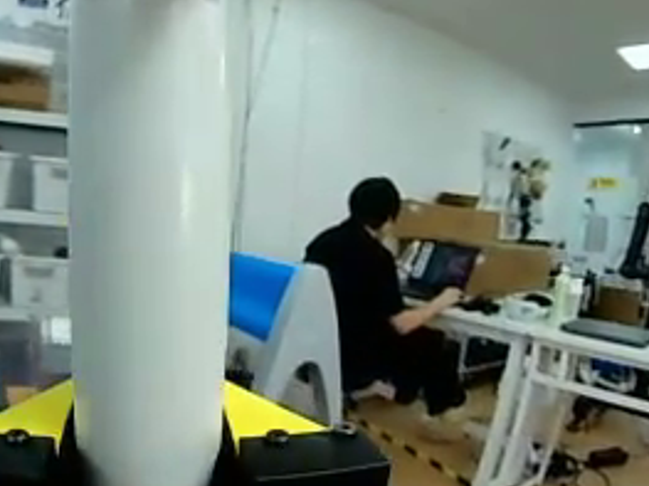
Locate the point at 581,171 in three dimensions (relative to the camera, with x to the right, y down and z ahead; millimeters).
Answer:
(3167, -737, 5704)

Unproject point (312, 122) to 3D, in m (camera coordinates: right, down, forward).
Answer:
(-0.064, -0.770, 3.311)

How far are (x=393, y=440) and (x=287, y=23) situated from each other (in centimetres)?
253.2

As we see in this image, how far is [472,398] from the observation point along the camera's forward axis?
10.561 feet

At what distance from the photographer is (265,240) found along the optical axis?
314.5 cm

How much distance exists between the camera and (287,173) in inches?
126.46

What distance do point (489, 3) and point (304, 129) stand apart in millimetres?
1770

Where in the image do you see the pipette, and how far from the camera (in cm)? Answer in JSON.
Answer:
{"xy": [154, 240], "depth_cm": 6.8}

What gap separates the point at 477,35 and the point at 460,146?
0.975 metres

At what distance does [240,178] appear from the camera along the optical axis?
3001mm

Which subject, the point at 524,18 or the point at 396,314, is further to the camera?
the point at 524,18

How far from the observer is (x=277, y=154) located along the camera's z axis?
10.370 ft

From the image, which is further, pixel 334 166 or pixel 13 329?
pixel 334 166

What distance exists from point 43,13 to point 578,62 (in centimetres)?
469.6

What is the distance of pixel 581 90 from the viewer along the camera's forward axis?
539.1cm

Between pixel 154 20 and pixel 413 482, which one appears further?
pixel 413 482

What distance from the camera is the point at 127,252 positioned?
0.067 metres

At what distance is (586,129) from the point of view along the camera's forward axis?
5648 millimetres
